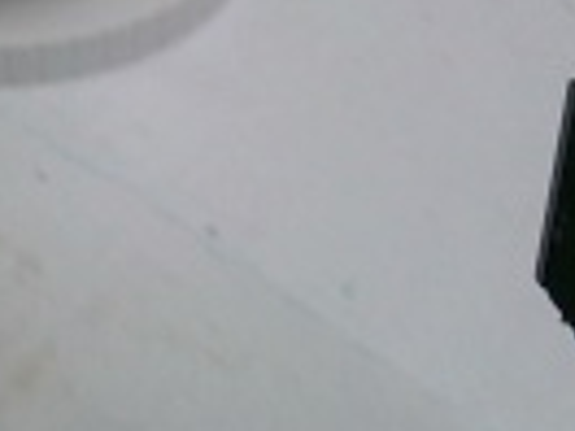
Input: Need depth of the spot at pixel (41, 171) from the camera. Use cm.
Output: Around 25.3 cm
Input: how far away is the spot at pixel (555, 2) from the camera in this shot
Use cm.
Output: Around 33.4 cm
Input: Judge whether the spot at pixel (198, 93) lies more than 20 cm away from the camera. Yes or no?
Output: Yes
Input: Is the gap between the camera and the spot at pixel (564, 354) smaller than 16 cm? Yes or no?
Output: No
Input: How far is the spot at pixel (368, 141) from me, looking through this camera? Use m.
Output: Around 0.277 m
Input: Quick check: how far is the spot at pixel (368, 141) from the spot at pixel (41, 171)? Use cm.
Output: Around 9.3 cm
